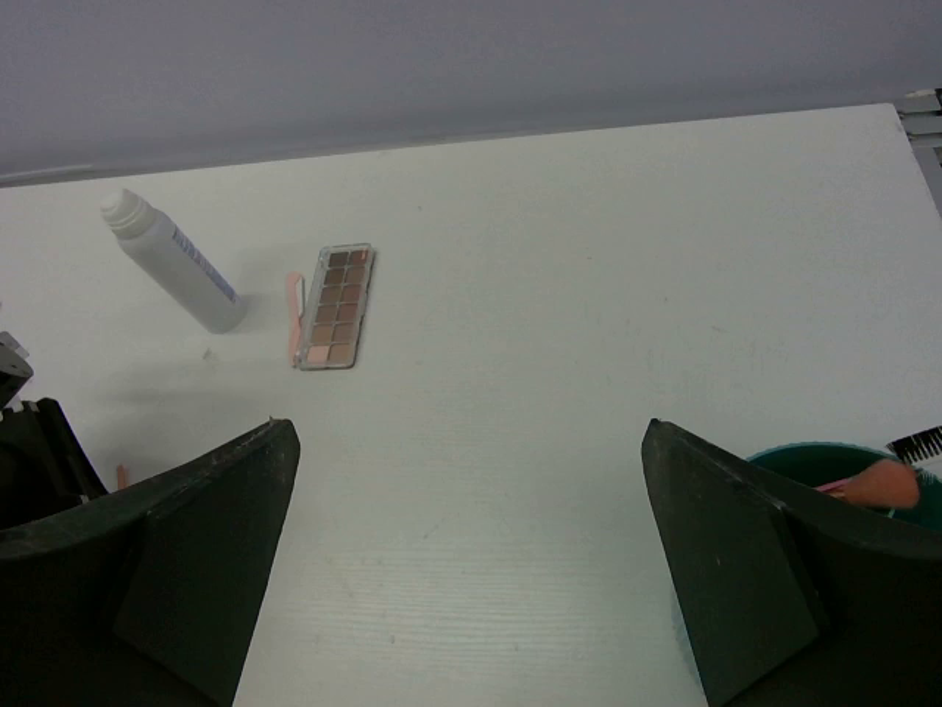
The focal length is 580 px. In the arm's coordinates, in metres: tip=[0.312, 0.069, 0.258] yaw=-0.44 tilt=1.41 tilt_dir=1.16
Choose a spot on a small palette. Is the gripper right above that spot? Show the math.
Small palette: at (331, 323)
Where the gripper would land: (550, 598)
Offset right in the image ≈ -0.175 m
Offset up in the image ≈ 0.231 m
Image right, in the arm's axes = (cos(yaw), sin(yaw)) = (cos(-0.44), sin(-0.44)) = (0.905, -0.426)
Image up, in the arm's axes = (-sin(yaw), cos(yaw)) = (0.426, 0.905)
Move = offset right × image right + offset up × image up = -0.175 × (0.905, -0.426) + 0.231 × (0.426, 0.905) = (-0.060, 0.284) m
Goal = tip + move = (0.312, 0.069) + (-0.060, 0.284) = (0.252, 0.353) m
Distance to move = √((-0.060)² + 0.284²) = 0.290 m
Lined up (within 0.02 m)? 0.290 ≥ 0.02, so no
